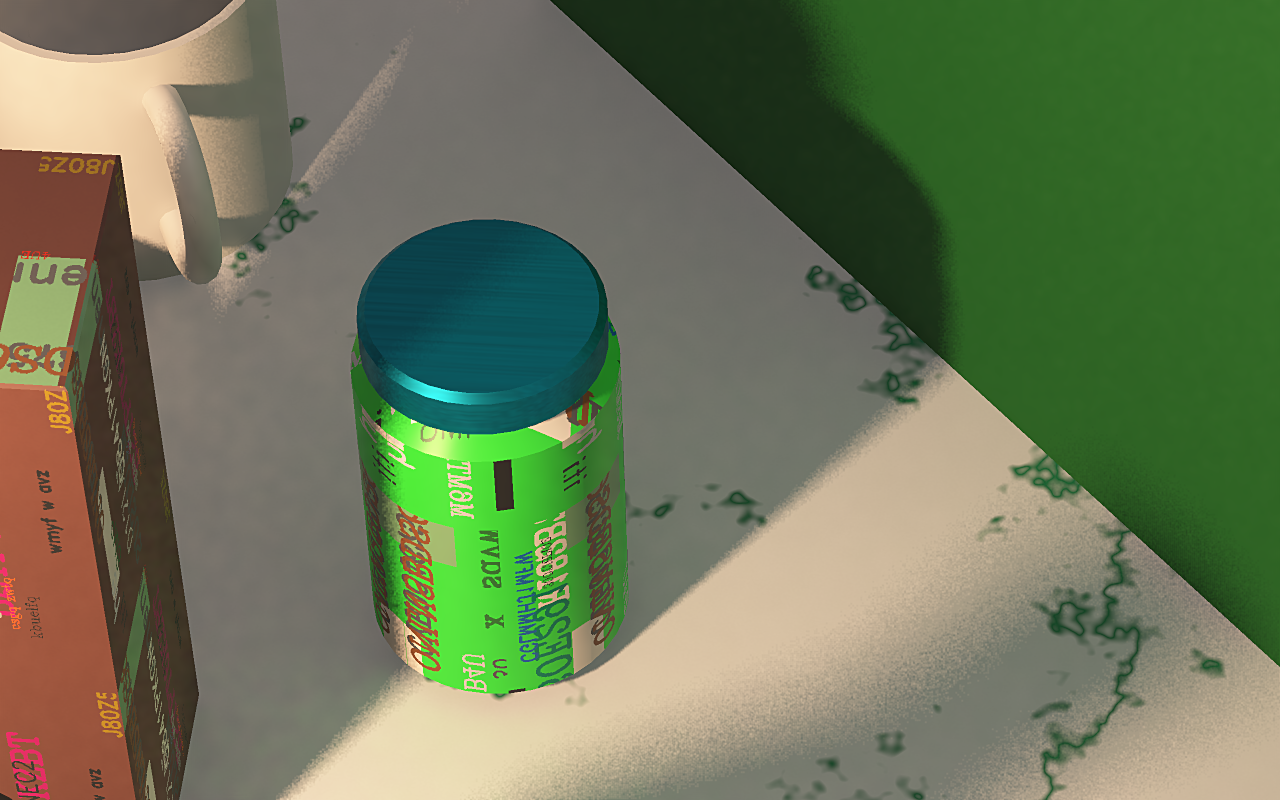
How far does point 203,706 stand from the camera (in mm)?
1247

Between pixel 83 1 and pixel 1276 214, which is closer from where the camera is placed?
pixel 1276 214

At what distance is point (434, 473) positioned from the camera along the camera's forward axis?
1.178 metres

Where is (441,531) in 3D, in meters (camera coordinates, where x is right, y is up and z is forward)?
(-0.049, -0.033, 1.195)

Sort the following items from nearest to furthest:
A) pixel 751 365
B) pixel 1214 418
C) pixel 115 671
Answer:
pixel 115 671
pixel 1214 418
pixel 751 365

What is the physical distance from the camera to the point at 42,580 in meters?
1.102

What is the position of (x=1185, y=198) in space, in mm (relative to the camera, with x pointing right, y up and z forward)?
(133, 49, 1174)

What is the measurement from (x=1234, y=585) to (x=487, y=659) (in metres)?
0.194

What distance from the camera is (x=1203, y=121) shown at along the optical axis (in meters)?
1.150

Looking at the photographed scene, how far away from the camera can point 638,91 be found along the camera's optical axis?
139.2cm

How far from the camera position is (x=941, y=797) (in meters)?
1.223

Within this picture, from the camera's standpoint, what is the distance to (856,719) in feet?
4.068

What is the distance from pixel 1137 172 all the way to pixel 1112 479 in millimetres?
117

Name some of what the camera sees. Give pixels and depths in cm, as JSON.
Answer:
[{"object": "jar", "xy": [491, 455], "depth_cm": 117.1}]

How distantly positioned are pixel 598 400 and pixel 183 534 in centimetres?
15.6

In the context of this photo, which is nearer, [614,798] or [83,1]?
[614,798]

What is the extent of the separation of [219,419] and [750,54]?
0.581 feet

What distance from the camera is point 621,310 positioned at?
133.6 cm
